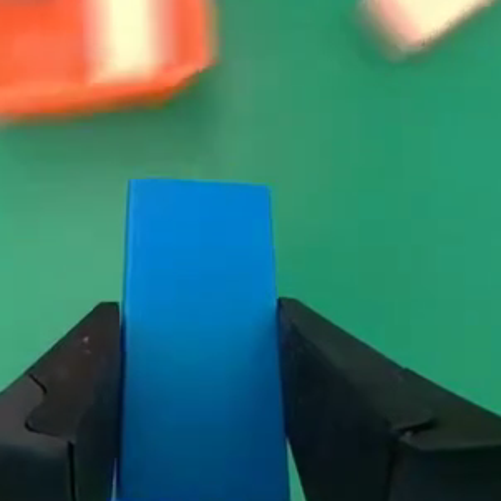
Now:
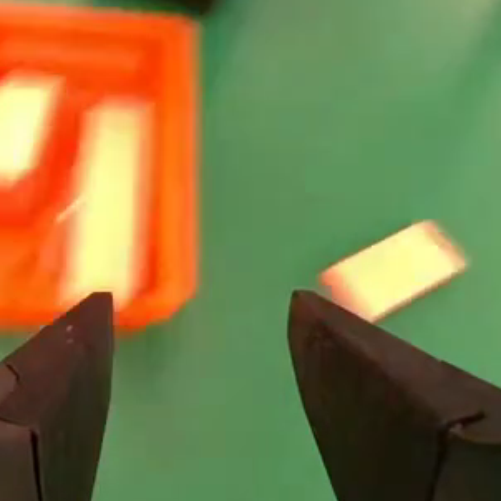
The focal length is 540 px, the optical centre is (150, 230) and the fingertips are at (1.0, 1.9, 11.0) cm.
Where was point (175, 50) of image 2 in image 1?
out of view
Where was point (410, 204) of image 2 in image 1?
out of view
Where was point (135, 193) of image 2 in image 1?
out of view
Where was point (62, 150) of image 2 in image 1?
out of view
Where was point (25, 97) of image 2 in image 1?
out of view
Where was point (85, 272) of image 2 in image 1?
[111, 55]
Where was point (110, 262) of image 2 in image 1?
[131, 38]
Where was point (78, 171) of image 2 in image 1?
out of view
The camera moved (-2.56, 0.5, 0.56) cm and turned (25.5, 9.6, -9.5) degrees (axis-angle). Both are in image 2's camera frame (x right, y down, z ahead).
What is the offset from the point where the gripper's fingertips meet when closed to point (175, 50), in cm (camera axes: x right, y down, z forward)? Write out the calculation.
Same point in image 1: out of view, so can't triangulate
Depth ~ 26.2 cm
Right of the camera = (x - centre x) * depth / focal length = (175 - 150) * 26.2 / 540 = 1.2 cm
Down from the camera = (y - centre y) * depth / focal length = (50 - 230) * 26.2 / 540 = -8.7 cm
Offset = (right, down, depth) - fingertips = (1.2, -8.7, 26.2) - (1.0, 1.9, 11.0) = (0.2, -10.6, 15.2) cm
Between the fingers? no
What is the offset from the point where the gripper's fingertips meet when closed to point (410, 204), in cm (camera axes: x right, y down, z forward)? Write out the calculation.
Same point in image 1: out of view, so can't triangulate
Depth ~ 28.9 cm
Right of the camera = (x - centre x) * depth / focal length = (410 - 150) * 28.9 / 540 = 13.9 cm
Down from the camera = (y - centre y) * depth / focal length = (204 - 230) * 28.9 / 540 = -1.4 cm
Offset = (right, down, depth) - fingertips = (13.9, -1.4, 28.9) - (1.0, 1.9, 11.0) = (12.9, -3.3, 17.9) cm
Between the fingers? no
